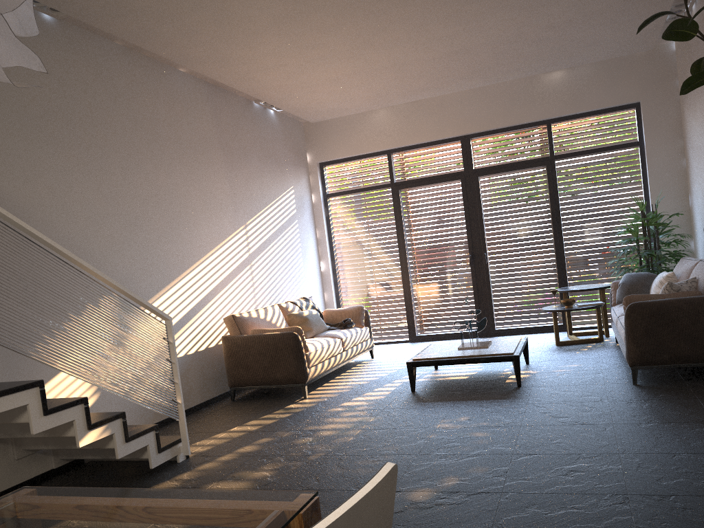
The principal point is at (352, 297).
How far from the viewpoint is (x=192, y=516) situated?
1468 millimetres

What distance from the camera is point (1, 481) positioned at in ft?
13.3

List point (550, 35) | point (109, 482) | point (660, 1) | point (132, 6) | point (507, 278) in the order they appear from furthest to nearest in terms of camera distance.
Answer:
point (507, 278)
point (550, 35)
point (660, 1)
point (132, 6)
point (109, 482)

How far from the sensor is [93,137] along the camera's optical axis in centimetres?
518

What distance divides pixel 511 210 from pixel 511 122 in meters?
1.20

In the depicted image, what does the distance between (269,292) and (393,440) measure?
3.94 meters

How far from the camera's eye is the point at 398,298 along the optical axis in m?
9.32

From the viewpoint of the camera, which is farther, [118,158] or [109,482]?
[118,158]

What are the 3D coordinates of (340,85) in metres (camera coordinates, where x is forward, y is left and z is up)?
(7.29, 0.14, 2.54)

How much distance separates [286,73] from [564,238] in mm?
4381

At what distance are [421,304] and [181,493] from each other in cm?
772

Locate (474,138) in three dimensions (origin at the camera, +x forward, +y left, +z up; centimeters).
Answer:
(870, -175, 227)

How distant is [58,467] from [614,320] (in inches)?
209

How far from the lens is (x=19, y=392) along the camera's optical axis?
3.24m

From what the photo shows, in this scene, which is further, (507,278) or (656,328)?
(507,278)

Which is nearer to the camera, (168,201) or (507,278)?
(168,201)

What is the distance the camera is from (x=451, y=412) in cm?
488

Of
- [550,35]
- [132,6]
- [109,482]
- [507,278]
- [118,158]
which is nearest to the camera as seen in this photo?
[109,482]

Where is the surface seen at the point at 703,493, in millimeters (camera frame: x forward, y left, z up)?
(2872, -1659, -924)

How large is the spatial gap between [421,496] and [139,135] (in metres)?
4.31

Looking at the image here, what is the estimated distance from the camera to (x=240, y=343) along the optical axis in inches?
246

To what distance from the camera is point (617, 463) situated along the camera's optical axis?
3371mm

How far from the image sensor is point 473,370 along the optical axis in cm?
647
